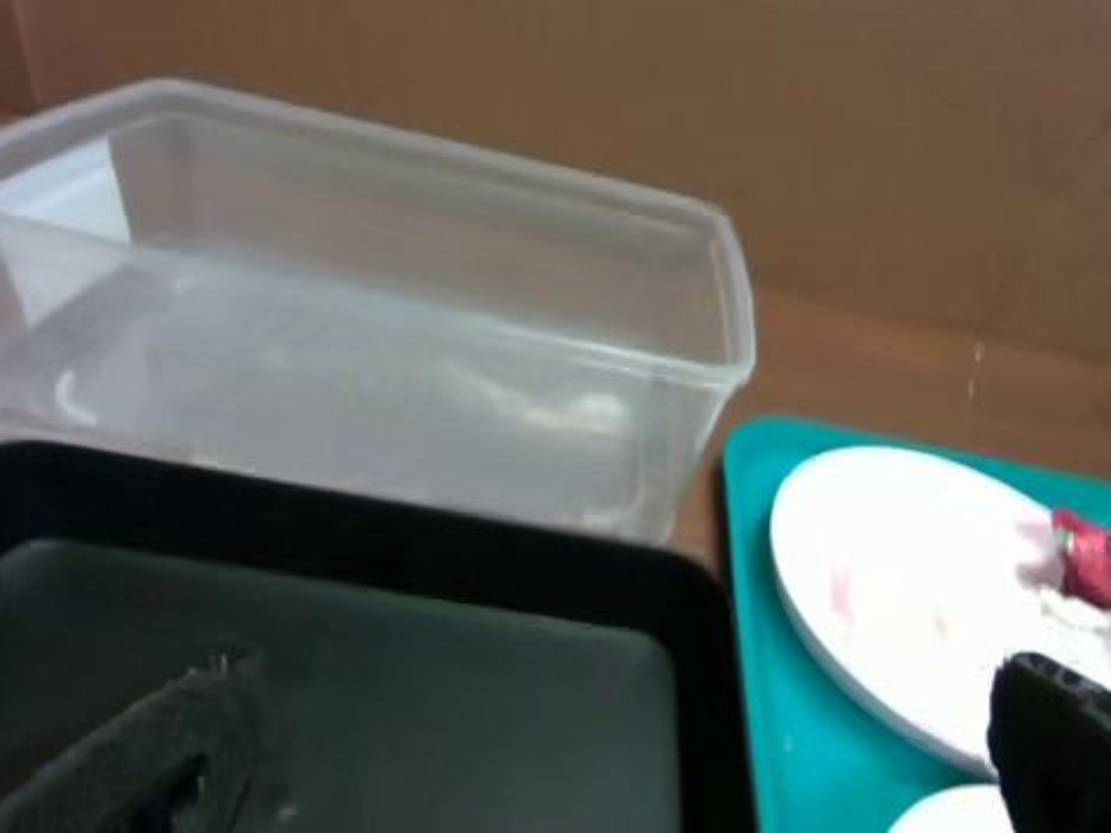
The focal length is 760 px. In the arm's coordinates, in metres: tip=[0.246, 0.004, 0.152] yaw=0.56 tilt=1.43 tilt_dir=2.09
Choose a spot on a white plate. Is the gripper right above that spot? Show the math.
White plate: pixel (901, 527)
Spot straight below the gripper: below the image
Error right in the image ≈ 0.180 m
Error up in the image ≈ 0.227 m
Image right, in the arm's axes = (cos(yaw), sin(yaw)) = (cos(0.56), sin(0.56)) = (0.847, 0.531)
Image up, in the arm's axes = (-sin(yaw), cos(yaw)) = (-0.531, 0.847)
Move = error right * image right + error up * image up = 0.180 * (0.847, 0.531) + 0.227 * (-0.531, 0.847) = (0.032, 0.288) m
New position = tip + move = (0.246, 0.004) + (0.032, 0.288) = (0.278, 0.292) m
Distance to move = sqrt(0.032^2 + 0.288^2) = 0.290 m
Lined up (within 0.02 m)? 0.290 >= 0.02, so no
